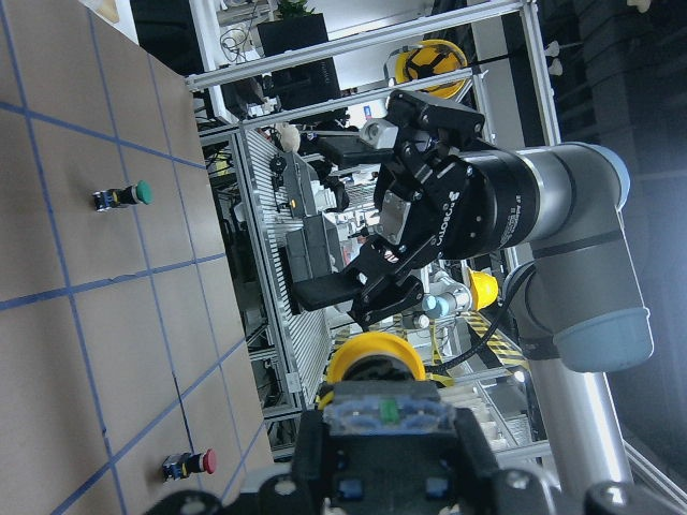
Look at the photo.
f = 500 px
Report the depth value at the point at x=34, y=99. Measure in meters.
0.680

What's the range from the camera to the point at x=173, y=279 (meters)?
1.008

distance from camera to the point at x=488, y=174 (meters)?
0.299

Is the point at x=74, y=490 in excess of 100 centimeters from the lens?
no

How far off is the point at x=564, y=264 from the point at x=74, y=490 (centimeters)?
60.2

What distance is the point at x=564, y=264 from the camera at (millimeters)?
408

